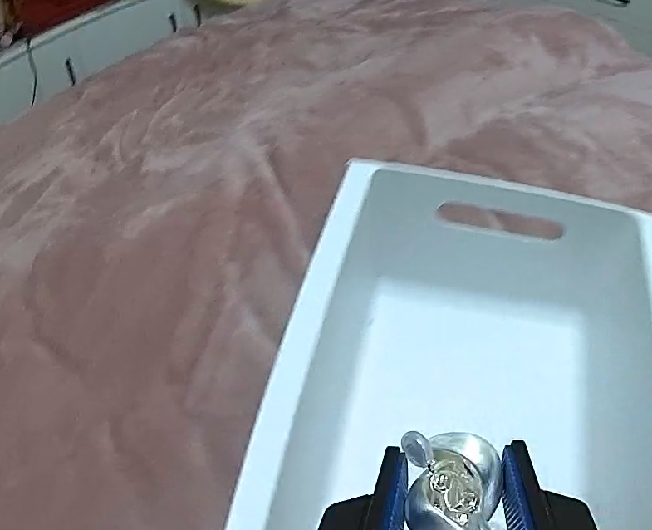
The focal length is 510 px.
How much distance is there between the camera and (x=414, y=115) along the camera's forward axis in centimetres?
48.7

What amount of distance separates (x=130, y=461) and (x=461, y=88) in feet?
1.55

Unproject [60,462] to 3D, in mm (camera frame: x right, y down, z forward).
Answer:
(-181, 117, 283)

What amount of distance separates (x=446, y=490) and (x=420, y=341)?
0.731ft

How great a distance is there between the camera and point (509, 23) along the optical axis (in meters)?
0.64

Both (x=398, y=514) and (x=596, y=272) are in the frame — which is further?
(x=596, y=272)

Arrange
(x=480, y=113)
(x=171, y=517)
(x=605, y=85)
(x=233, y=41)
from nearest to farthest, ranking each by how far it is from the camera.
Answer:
(x=171, y=517)
(x=480, y=113)
(x=605, y=85)
(x=233, y=41)

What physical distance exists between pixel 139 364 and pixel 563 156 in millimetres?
411

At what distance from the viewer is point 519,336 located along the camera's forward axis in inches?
12.50

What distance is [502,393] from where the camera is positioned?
0.953 ft

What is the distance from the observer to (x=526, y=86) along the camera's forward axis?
56.0 centimetres

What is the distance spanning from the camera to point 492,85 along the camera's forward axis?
54.1cm

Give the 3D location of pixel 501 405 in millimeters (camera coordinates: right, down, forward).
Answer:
(104, 84, 285)

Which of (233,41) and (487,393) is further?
(233,41)

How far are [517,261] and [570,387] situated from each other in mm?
88

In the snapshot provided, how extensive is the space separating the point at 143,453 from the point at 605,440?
27.3 cm

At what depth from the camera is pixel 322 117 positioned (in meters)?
0.49

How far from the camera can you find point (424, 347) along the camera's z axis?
0.32m

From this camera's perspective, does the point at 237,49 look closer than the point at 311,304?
No

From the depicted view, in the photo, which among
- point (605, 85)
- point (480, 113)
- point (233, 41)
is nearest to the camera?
point (480, 113)

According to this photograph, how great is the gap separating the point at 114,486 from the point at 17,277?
0.24 meters

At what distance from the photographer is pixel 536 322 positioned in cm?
32.3

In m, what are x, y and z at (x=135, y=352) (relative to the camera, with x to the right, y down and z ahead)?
(-0.134, 0.056, 0.335)
